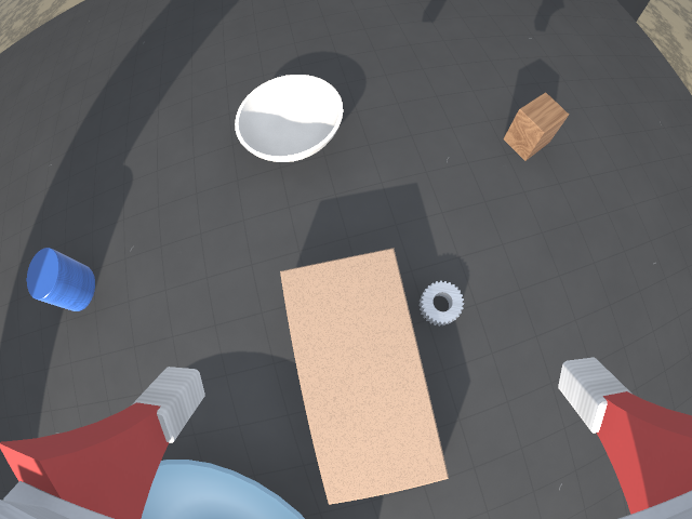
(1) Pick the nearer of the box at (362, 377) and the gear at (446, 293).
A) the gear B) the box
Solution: B
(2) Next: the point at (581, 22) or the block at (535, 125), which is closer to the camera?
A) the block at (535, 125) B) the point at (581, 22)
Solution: A
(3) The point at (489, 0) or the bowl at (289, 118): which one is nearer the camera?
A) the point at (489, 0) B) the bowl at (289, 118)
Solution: B
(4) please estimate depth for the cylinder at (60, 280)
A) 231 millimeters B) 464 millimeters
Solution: A
